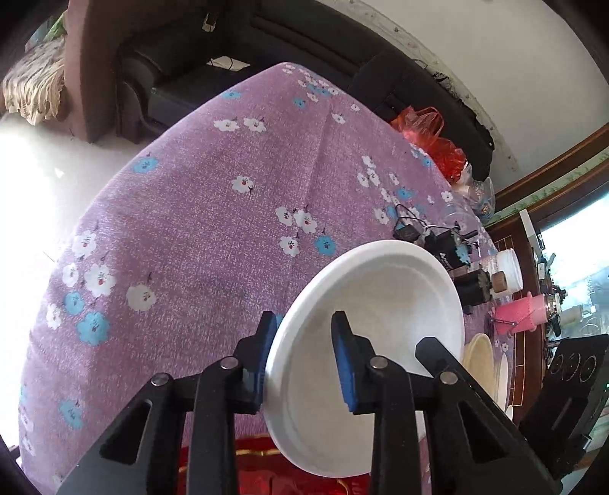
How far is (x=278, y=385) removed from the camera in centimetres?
7.9

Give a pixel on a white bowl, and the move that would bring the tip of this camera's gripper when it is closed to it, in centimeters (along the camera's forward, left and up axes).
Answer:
(381, 305), offset (0.4, -4.7, 0.5)

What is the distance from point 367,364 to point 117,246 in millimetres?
167

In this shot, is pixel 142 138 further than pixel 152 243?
Yes

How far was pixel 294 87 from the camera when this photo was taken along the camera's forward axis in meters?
0.298

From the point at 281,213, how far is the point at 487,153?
1511 mm

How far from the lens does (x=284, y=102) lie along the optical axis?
0.888ft

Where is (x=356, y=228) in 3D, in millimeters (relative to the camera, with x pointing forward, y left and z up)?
(258, -58, 32)

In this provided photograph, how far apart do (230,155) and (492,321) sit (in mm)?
572

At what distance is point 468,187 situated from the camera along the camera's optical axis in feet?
3.084

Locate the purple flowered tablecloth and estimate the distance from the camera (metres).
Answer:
(198,198), 0.171 metres

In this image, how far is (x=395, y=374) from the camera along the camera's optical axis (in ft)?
0.224

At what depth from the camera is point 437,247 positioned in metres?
0.297

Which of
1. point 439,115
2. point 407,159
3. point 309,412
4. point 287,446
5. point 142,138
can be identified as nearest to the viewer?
point 287,446

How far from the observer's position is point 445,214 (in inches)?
15.67

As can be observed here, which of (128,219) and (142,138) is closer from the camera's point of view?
(128,219)

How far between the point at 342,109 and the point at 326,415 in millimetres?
418

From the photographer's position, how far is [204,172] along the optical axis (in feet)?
0.590

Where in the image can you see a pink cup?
[522, 313]

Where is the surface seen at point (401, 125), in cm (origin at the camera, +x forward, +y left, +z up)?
(83.9, -42.1, 56.8)
